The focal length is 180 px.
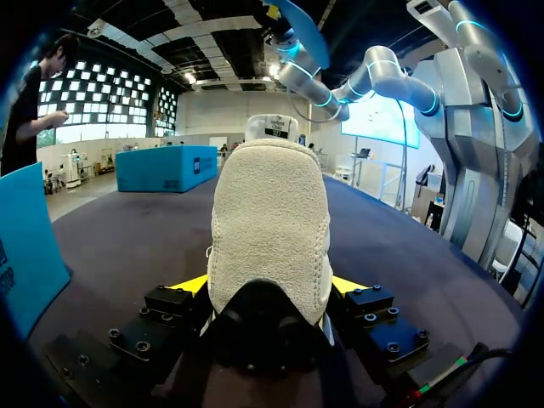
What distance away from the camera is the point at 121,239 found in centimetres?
20.6

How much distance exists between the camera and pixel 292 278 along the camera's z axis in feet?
0.253

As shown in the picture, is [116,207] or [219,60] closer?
[116,207]

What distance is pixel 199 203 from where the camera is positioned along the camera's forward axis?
1.310ft

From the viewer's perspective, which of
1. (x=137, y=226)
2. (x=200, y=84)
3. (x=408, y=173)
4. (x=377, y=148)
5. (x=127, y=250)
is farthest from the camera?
(x=200, y=84)

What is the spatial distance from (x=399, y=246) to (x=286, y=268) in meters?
0.269

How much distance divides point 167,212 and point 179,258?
18.3cm

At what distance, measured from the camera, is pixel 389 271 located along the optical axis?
0.182 m

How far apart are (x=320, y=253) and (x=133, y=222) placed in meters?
0.338

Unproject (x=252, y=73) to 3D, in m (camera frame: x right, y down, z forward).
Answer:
(-0.702, -5.197, 5.485)

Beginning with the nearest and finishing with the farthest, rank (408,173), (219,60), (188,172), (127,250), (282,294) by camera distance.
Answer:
1. (282,294)
2. (127,250)
3. (188,172)
4. (408,173)
5. (219,60)

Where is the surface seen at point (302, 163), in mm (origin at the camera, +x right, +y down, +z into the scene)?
(16, -23, 88)

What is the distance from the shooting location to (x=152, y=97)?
16.065ft

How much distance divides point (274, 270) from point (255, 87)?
7960mm

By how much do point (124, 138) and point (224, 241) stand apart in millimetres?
7235

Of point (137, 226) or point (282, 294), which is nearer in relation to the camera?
point (282, 294)

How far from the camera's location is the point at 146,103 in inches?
188.22

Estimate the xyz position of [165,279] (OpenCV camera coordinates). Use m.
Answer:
(-0.109, 0.074, 0.154)

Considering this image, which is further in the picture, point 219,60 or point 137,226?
point 219,60

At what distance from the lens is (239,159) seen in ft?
0.289

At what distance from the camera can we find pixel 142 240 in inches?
8.47

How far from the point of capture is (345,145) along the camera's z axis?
423.0 centimetres

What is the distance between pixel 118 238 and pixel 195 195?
270 millimetres
